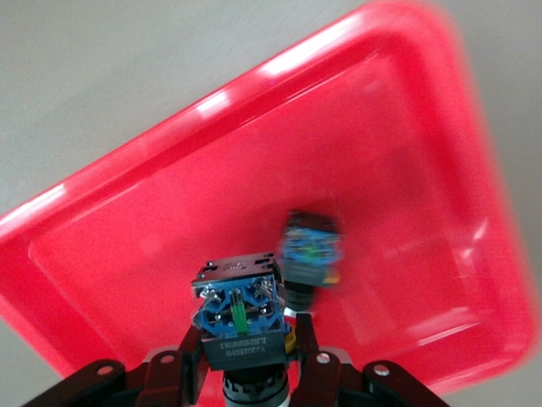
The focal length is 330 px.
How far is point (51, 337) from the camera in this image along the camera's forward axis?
245 millimetres

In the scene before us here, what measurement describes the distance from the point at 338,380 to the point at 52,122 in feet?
0.73

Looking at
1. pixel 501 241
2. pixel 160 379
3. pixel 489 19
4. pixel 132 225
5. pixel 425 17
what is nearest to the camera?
pixel 160 379

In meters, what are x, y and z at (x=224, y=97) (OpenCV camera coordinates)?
(-0.026, -0.058, 0.175)

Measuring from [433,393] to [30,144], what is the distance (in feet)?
0.85

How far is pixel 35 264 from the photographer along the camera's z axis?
246 mm

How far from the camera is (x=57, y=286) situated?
0.834ft

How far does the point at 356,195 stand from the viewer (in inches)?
8.66

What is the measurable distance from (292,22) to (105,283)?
0.743ft

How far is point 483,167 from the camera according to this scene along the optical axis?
7.33 inches

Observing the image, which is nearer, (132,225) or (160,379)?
(160,379)

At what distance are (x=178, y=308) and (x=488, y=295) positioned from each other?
0.23 metres

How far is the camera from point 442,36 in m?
0.16

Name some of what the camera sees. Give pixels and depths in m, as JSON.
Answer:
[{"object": "black button", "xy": [240, 318], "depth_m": 0.129}]

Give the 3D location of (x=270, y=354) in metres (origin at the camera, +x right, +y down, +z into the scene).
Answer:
(-0.001, 0.058, 0.128)

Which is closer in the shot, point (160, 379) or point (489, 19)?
point (160, 379)

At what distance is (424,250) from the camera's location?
234mm

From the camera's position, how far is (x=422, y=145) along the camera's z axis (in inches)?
8.06
